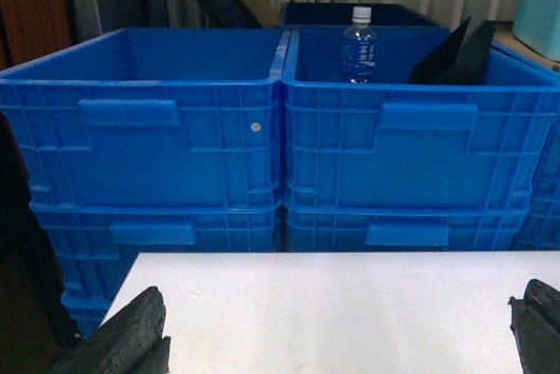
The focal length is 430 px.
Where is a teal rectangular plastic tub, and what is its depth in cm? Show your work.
Pixel: (134, 117)
Endpoints: (5, 116), (281, 119)
Size in the image = sqrt((281 - 5)**2 + (119 - 116)**2) = 276 px
Actual size ~ 29.9 cm
Depth = focal length * actual size / size in the image = 430 * 29.9 / 276 = 46.6 cm
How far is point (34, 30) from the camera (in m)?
0.78
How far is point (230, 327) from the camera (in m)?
0.43
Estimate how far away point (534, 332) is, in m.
0.09
